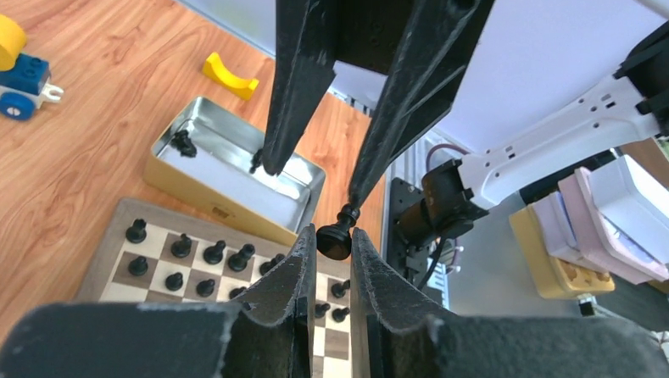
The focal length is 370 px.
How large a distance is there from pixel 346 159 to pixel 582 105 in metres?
0.328

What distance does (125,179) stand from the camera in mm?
395

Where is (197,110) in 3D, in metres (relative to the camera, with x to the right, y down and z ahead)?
(-0.171, -0.098, 0.459)

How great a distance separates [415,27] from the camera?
0.409 feet

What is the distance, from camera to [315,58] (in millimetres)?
156

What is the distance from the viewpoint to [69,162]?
373 millimetres

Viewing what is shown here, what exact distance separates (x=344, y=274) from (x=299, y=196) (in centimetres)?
12.5

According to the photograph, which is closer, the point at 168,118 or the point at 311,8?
the point at 311,8

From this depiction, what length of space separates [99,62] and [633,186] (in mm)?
794

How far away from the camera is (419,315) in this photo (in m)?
0.067

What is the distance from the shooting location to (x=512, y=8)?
0.607m

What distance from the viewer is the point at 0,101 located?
1.144 ft

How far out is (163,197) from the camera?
0.405 metres

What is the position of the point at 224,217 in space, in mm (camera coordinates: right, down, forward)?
(-125, 32, 416)

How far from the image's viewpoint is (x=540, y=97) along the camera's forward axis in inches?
28.27

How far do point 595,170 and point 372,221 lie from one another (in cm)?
43.5

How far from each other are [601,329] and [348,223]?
112mm

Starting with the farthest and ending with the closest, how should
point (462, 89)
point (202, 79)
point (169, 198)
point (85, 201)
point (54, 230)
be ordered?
1. point (462, 89)
2. point (202, 79)
3. point (169, 198)
4. point (85, 201)
5. point (54, 230)

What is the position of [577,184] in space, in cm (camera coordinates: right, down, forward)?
(44.6, -0.9, 66.4)

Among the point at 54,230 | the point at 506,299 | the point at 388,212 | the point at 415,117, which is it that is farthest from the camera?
the point at 506,299

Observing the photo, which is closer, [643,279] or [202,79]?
[202,79]

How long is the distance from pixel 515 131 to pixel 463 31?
2.396 feet
